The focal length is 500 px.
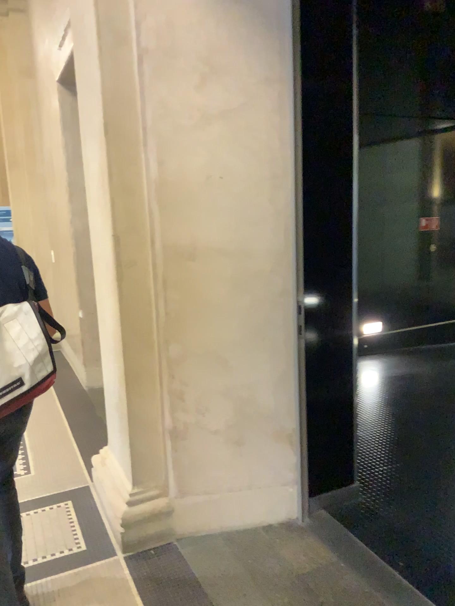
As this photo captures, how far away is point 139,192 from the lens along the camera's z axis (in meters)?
2.26

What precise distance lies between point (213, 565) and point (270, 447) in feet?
1.93

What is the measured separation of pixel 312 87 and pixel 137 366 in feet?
5.03

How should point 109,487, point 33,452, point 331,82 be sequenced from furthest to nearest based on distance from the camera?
1. point 33,452
2. point 109,487
3. point 331,82

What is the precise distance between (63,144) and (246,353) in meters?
3.00

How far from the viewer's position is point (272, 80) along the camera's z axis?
87.1 inches

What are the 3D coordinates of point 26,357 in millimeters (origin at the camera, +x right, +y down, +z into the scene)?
(-655, 182, 1630)

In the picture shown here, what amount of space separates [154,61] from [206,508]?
2.09m

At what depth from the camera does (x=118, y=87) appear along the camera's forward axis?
7.10ft

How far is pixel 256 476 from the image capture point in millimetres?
2508

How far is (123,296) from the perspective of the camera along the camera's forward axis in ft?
7.60

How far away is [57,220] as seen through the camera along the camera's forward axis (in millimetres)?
4660

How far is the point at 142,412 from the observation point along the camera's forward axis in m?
2.41

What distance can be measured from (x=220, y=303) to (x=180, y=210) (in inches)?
18.1

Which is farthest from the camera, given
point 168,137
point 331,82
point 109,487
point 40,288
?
point 109,487

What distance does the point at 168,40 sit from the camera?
212cm

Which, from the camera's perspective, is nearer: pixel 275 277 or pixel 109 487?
pixel 275 277

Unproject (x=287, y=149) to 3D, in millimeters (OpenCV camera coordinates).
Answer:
(263, -686, 2268)

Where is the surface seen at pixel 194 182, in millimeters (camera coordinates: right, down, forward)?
(-151, -527, 2230)

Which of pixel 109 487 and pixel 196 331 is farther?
pixel 109 487

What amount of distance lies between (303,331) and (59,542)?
5.22 ft

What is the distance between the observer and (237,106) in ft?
7.23
